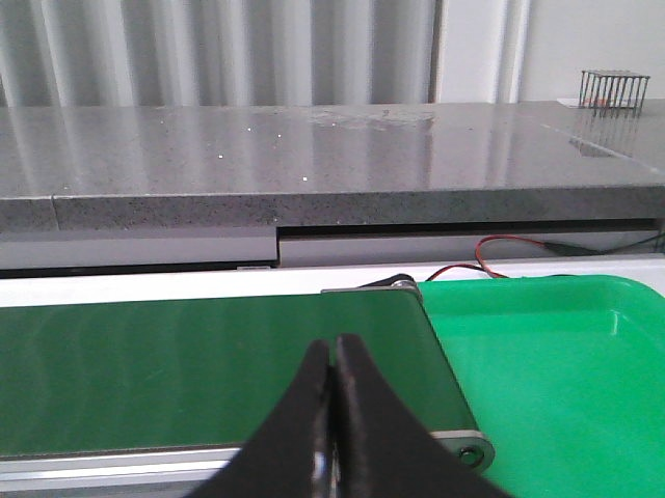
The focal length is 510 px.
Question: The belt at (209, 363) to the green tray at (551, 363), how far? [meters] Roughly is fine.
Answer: 0.28 meters

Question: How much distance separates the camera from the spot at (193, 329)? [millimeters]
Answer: 356 millimeters

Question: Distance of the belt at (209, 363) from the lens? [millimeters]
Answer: 322 millimeters

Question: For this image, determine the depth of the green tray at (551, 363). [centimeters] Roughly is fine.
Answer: 42 centimeters

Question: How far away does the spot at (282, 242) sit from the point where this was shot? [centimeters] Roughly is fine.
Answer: 59 centimeters

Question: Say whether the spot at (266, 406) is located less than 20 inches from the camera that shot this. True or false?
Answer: true

